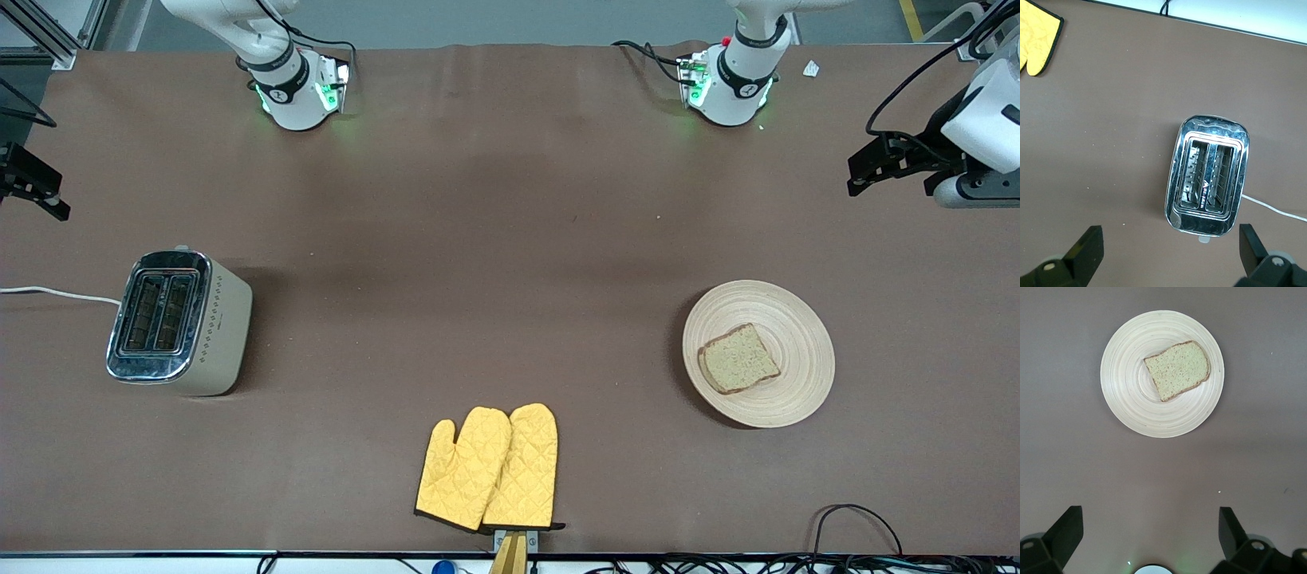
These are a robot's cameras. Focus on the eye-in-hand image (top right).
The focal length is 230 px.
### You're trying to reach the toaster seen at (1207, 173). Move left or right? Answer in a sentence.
For the toaster seen at (1207, 173), it's right.

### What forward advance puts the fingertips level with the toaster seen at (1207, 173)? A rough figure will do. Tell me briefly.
309 mm.

